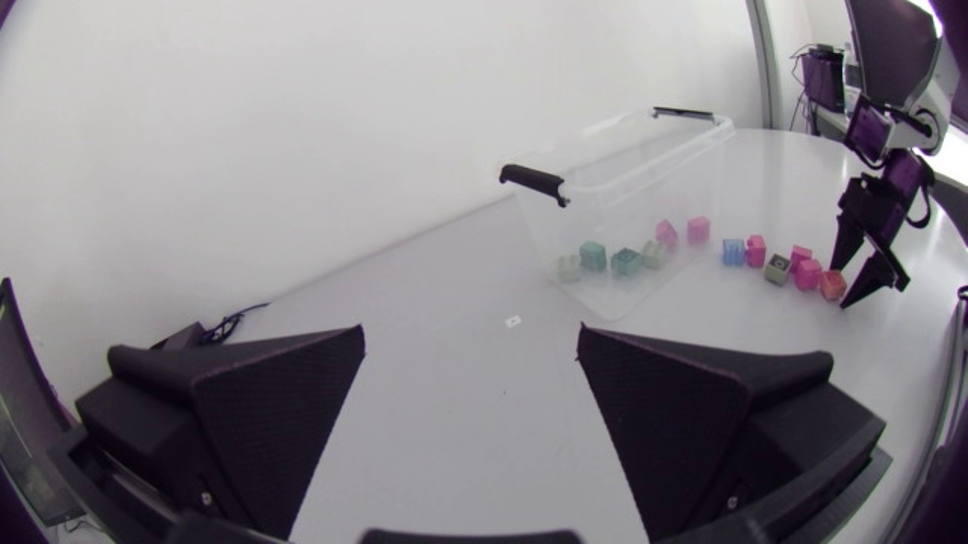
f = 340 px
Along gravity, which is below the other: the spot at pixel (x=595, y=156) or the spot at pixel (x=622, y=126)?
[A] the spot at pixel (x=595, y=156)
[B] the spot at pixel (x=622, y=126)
A
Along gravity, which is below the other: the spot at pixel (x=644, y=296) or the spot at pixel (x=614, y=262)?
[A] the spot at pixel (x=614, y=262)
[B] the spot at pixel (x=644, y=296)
B
